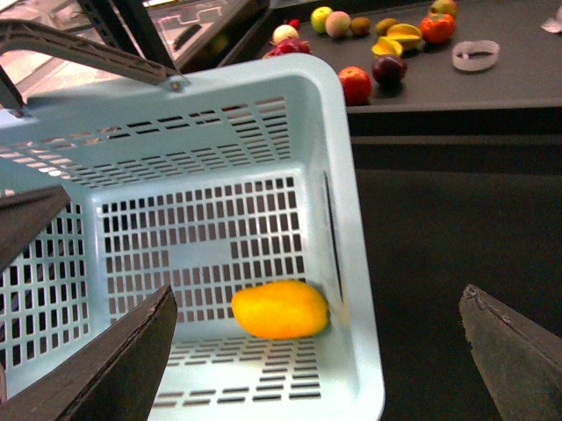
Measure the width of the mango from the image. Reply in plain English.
Somewhere near 6.3cm.
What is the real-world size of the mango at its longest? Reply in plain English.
About 10.5cm, I think.
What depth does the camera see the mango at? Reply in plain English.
The depth is 37.4cm.
